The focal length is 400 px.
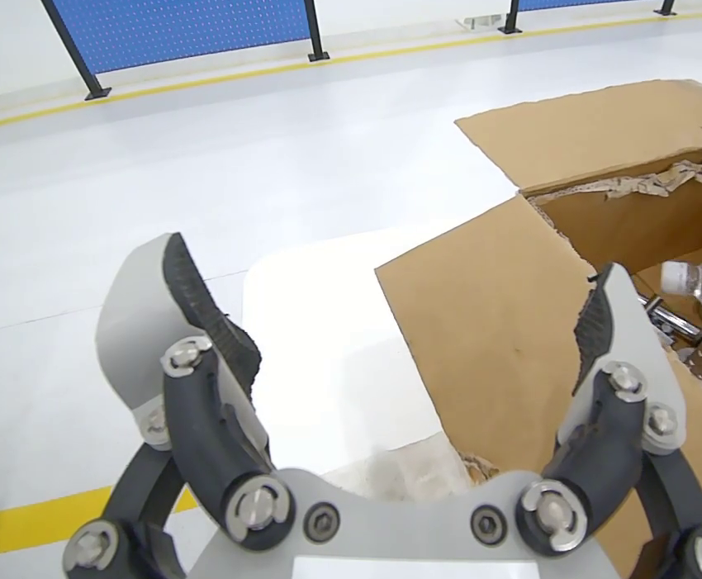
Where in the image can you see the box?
[515,332]

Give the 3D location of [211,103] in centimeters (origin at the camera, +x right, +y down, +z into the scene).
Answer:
(-80.7, -106.3, 225.4)

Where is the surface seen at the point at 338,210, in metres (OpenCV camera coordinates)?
(-0.049, -0.305, 1.523)

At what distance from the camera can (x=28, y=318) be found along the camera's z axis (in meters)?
1.35

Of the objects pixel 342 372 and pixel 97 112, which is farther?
pixel 97 112

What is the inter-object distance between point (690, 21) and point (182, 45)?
3842mm

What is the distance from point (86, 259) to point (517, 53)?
105.02 inches

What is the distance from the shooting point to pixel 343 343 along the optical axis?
41.5 cm

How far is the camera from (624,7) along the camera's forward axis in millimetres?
2659

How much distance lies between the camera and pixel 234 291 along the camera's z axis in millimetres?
1316

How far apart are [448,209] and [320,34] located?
1.79 meters

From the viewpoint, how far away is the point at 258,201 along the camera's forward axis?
160.9 cm

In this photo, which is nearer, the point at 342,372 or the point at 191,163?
the point at 342,372

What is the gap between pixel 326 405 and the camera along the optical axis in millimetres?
373

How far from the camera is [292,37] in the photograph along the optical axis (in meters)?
2.45

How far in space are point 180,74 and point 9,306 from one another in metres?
1.85

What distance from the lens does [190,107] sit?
7.381 feet
